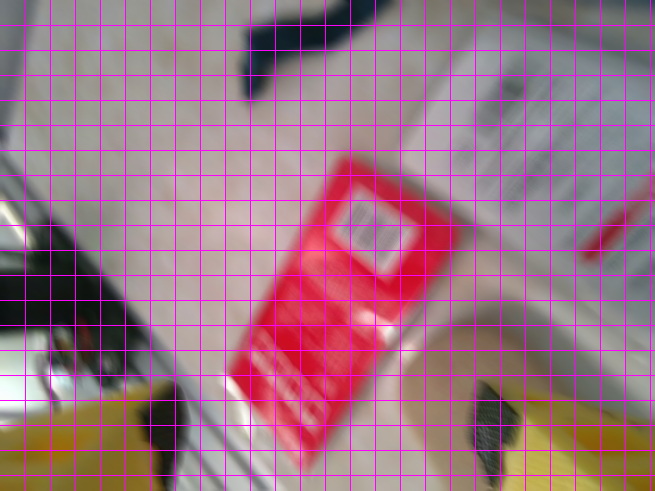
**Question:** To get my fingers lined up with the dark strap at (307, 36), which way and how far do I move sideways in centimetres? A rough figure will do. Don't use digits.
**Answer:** left by one centimetre

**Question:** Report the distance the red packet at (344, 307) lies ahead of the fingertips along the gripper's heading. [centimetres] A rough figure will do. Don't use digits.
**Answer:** ten centimetres

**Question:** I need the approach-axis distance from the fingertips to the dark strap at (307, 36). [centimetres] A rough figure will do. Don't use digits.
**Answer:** eighteen centimetres

